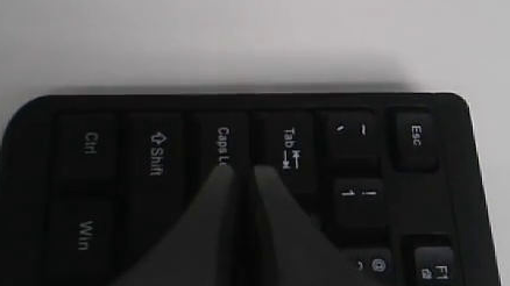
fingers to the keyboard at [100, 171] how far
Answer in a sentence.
I estimate 5.6 centimetres.
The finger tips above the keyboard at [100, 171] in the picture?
No.
